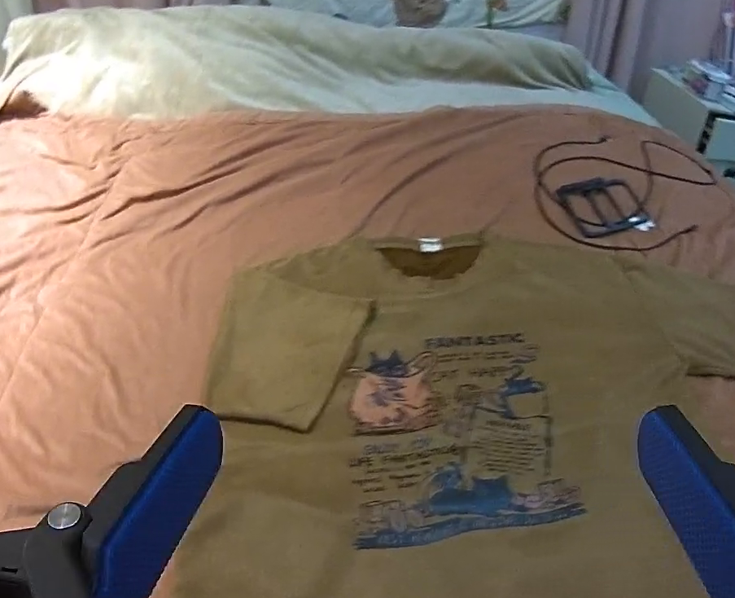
The distance from the camera to the surface at x=712, y=86 is 121.4cm.
For the surface at x=725, y=455 versus the surface at x=137, y=548, the deeper object is the surface at x=725, y=455.
The estimated depth of the surface at x=649, y=294 from the camera is 58.1cm.
Seen from the camera, the surface at x=734, y=50 lies at a depth of 124.3cm.
